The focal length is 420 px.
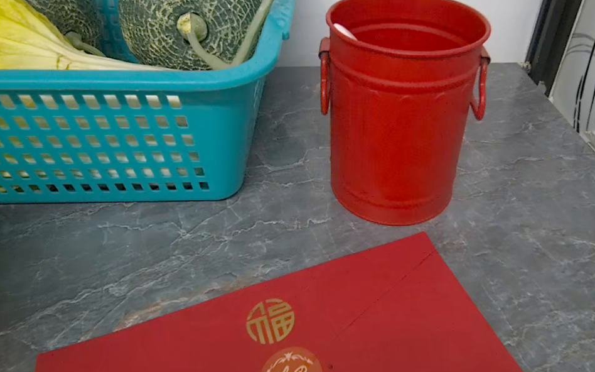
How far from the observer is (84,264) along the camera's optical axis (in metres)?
0.277

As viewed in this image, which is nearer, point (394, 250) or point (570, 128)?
point (394, 250)

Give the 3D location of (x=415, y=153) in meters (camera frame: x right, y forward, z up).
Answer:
(0.072, 0.246, 0.018)

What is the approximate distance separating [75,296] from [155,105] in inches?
4.36

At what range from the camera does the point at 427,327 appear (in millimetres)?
224

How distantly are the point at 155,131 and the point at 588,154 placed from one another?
0.331 meters

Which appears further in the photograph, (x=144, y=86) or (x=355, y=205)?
(x=355, y=205)

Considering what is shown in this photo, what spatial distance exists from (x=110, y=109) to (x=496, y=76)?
14.72 inches

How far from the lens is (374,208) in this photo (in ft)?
0.912

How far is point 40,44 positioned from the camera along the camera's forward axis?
0.938 feet

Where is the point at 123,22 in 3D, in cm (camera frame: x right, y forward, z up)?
(-13.2, 35.0, 11.9)

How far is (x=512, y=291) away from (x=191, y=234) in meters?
0.203

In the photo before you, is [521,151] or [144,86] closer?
[144,86]

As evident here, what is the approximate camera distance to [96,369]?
0.742ft

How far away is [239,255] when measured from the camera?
0.272m

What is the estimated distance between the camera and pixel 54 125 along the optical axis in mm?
257

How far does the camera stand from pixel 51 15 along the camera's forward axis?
351mm
